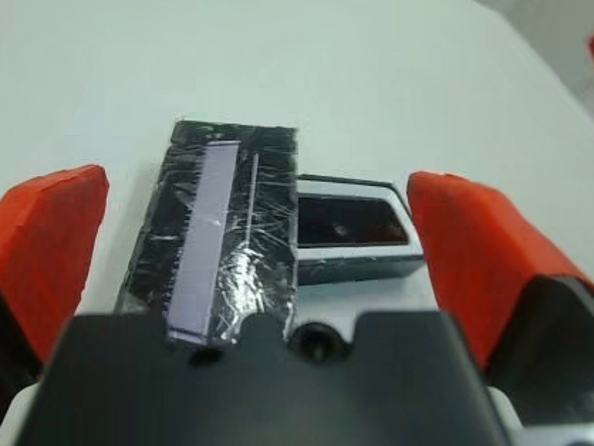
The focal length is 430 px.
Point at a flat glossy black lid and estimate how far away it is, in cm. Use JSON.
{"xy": [219, 229], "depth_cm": 15.1}
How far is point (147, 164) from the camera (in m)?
0.21
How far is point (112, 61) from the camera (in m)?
0.24
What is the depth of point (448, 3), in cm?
81.5
